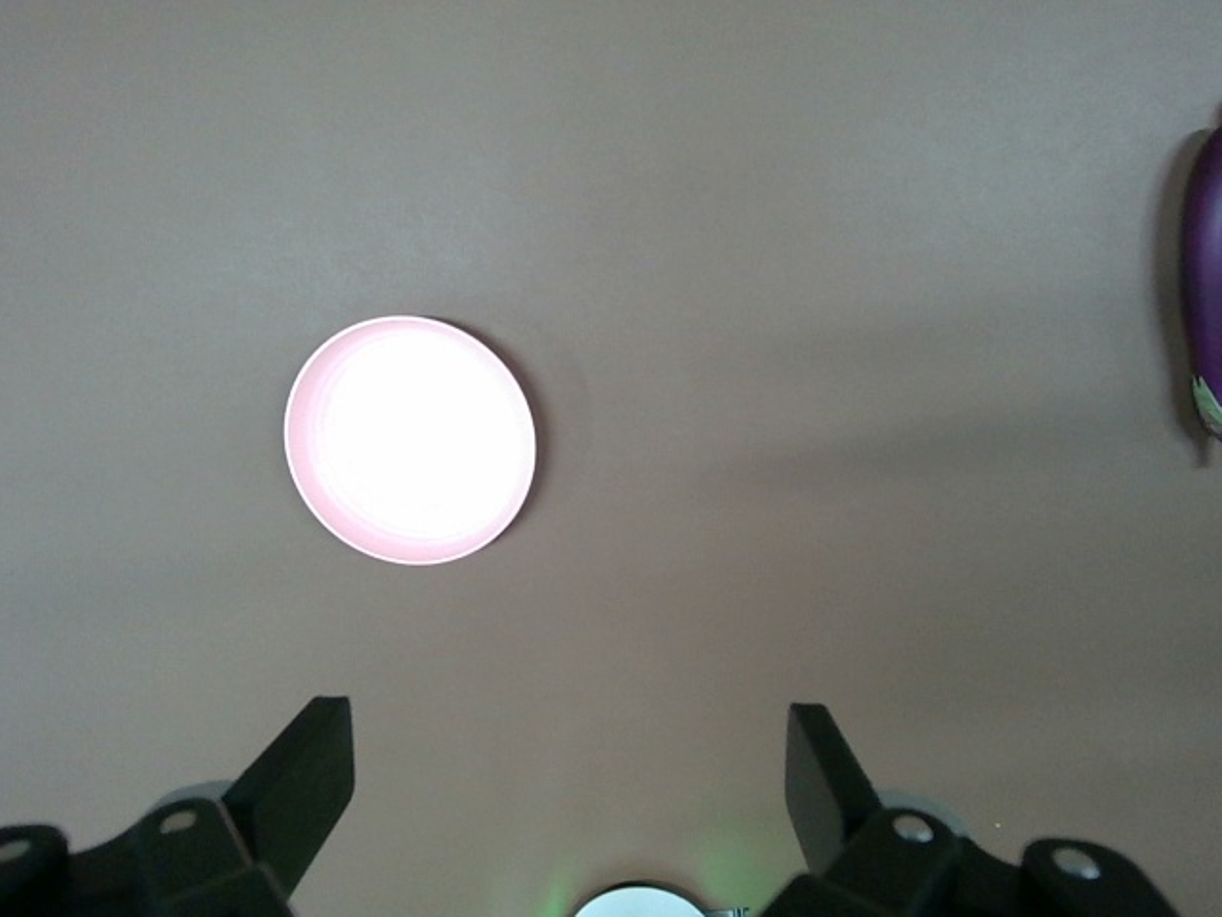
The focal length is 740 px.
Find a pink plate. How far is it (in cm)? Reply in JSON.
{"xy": [411, 440], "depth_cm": 59.3}
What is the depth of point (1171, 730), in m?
0.650
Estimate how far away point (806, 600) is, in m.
0.627
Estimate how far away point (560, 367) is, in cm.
58.3
